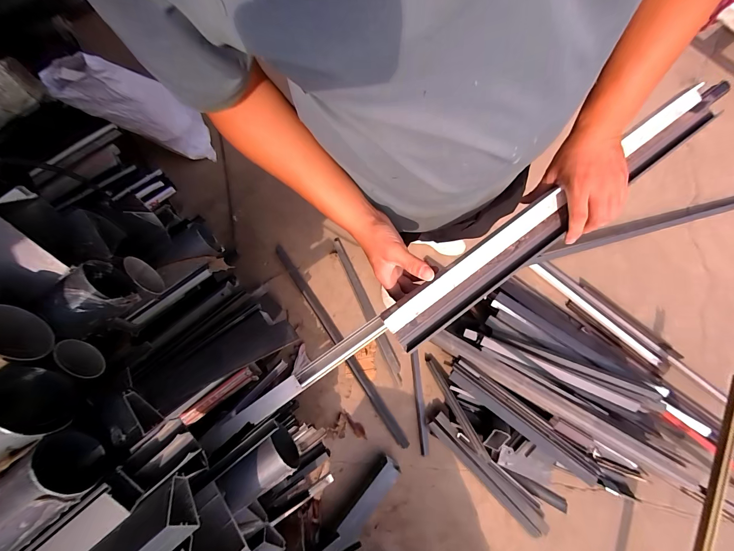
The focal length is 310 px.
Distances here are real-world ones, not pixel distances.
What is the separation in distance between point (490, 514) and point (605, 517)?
0.452 metres

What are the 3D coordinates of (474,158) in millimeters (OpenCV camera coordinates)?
(107, -116, 306)

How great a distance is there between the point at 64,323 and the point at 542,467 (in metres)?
1.484

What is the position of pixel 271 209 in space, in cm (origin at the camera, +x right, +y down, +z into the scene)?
(-48.4, -33.5, 156.3)

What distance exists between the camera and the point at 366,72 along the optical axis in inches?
8.30

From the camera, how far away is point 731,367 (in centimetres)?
134.9

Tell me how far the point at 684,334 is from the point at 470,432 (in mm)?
1098

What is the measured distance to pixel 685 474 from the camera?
39.96 inches

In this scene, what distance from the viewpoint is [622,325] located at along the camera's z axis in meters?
1.364

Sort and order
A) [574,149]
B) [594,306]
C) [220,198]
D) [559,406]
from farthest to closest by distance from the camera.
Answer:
[220,198] → [594,306] → [559,406] → [574,149]

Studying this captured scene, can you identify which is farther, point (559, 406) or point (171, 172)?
point (171, 172)

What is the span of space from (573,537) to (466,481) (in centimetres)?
45.5

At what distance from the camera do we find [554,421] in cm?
114.4

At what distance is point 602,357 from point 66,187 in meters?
2.170

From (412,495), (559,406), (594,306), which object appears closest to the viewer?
(559,406)

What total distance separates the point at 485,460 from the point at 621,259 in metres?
1.126

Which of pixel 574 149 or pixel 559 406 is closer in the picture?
pixel 574 149

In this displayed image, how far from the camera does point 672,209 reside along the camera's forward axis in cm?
156.3

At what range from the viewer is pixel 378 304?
1.399 m

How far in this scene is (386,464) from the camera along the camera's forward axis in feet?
4.060

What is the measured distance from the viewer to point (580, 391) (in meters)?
1.133

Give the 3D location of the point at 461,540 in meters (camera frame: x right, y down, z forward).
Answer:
(0.374, 1.053, 1.227)

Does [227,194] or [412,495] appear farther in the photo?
[227,194]
